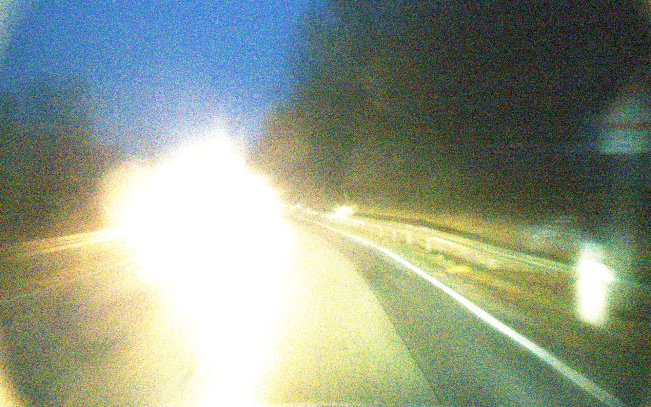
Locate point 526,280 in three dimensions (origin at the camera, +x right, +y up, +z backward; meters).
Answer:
(3.95, -1.55, -11.06)

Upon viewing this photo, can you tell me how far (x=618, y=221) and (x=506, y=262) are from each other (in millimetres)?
3357

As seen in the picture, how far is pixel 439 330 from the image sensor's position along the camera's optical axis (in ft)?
21.7

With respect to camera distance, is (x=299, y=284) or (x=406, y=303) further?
(x=299, y=284)

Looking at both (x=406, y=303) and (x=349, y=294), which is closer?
(x=406, y=303)

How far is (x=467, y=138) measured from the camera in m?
23.9

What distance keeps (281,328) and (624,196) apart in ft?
37.2

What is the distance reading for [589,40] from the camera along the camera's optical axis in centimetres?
766

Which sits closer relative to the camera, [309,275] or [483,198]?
[309,275]

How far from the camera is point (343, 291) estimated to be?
32.4 feet

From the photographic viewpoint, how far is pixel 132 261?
15.4m

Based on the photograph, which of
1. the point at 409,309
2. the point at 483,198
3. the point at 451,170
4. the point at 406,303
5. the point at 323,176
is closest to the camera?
the point at 409,309

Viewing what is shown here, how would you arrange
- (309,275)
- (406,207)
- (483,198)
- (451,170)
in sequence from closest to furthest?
(309,275), (483,198), (451,170), (406,207)

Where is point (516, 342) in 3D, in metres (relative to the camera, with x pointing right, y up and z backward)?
(2.14, -1.56, -6.31)

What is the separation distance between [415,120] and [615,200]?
1815 centimetres

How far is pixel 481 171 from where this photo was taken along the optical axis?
886 inches

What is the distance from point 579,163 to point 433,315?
289 cm

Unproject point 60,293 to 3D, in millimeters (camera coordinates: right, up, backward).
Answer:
(-5076, -1658, -10264)

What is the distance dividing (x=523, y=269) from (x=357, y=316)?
6333mm

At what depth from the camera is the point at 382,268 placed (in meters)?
13.1

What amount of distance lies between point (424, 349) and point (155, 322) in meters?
3.70

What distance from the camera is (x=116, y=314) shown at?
7.83m

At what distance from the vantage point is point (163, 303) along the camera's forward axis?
863 centimetres
